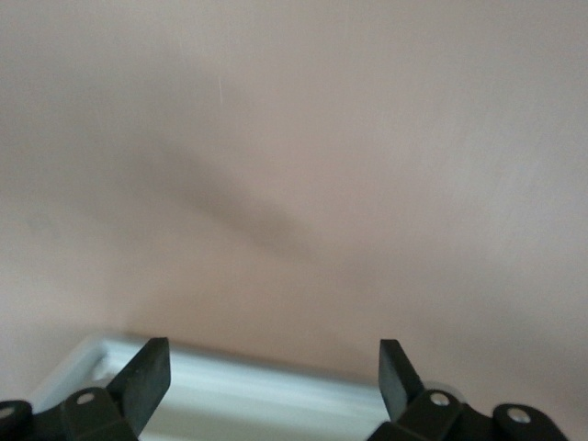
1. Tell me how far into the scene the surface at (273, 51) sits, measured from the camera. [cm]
The surface at (273, 51) sits about 23.8 centimetres away.
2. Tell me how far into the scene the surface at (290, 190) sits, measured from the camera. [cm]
The surface at (290, 190) sits about 26.5 centimetres away.
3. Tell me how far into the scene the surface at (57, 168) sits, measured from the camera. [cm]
The surface at (57, 168) sits about 26.8 centimetres away.
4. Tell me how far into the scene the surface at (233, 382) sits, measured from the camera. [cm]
The surface at (233, 382) sits about 28.6 centimetres away.
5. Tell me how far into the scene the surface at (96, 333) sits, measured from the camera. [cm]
The surface at (96, 333) sits about 30.9 centimetres away.
